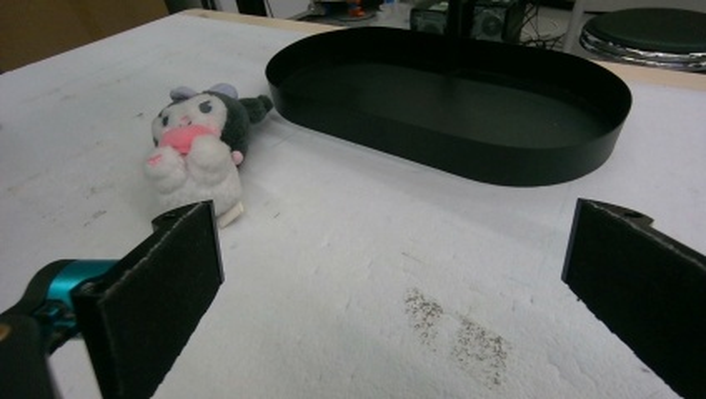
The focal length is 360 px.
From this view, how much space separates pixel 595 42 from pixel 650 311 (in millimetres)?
1070

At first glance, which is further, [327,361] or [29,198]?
[29,198]

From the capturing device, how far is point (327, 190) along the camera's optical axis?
0.791 ft

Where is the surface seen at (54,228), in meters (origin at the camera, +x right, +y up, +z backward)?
(-0.199, -0.019, -0.240)

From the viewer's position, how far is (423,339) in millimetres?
160

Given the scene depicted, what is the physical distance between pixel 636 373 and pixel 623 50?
0.950m

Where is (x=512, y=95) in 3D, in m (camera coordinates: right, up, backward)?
(0.137, 0.090, -0.308)

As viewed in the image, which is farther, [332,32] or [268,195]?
[332,32]

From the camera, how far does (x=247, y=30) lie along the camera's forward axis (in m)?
0.522

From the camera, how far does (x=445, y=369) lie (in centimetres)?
14.9

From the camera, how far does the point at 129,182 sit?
271 mm

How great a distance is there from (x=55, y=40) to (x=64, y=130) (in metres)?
1.665

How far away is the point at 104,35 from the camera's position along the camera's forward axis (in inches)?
63.45

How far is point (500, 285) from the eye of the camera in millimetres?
176

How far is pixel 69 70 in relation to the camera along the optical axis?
47.2 cm

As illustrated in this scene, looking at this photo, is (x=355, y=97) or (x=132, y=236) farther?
(x=355, y=97)

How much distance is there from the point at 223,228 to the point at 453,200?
5.64 inches
